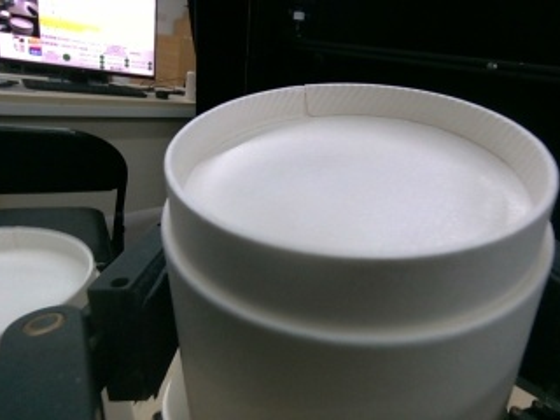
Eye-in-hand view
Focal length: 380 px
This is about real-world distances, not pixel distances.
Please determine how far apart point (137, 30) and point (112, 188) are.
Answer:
About 1008 mm.
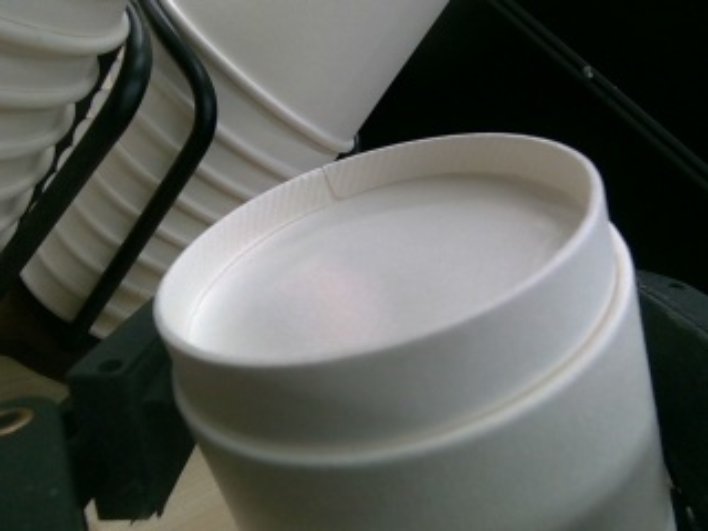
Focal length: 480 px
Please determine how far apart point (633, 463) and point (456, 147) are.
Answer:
About 67 mm.
